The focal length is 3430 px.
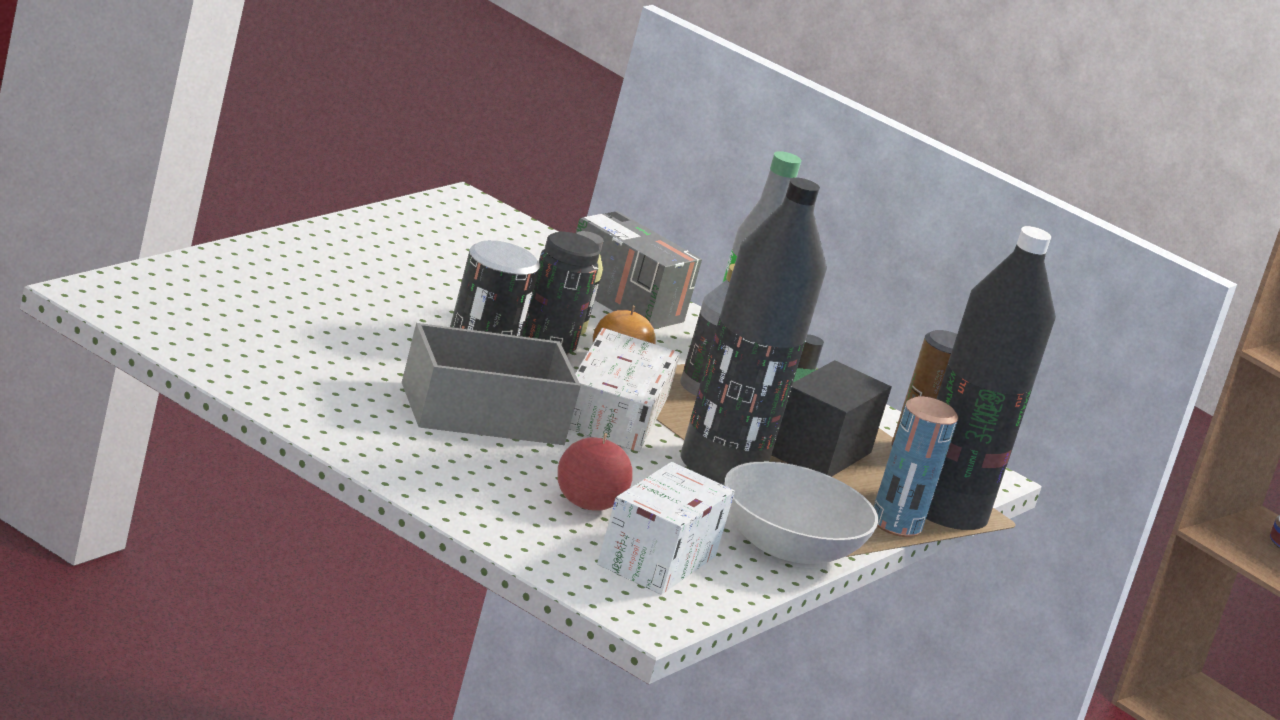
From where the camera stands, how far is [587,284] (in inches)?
140.39

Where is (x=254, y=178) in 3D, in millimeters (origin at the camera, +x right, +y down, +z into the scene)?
(-708, -333, 6303)

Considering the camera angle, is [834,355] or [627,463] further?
[834,355]

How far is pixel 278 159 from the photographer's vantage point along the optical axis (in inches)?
252.67

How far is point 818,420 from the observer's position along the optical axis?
11.370ft

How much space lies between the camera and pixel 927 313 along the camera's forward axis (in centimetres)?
400.7

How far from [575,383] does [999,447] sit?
1.409 feet

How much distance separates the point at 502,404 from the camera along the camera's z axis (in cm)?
336.6

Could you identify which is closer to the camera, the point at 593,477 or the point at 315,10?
the point at 593,477

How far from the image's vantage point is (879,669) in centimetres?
414.2

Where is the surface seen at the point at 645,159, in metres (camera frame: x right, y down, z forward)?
(0.007, -0.245, 4.200)

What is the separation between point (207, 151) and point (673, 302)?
113.3cm

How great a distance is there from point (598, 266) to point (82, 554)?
4.906ft

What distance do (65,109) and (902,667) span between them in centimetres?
141.2

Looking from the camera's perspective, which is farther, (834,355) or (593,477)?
(834,355)

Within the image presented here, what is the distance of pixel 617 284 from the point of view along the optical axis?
373.5 cm

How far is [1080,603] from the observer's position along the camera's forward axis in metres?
3.961
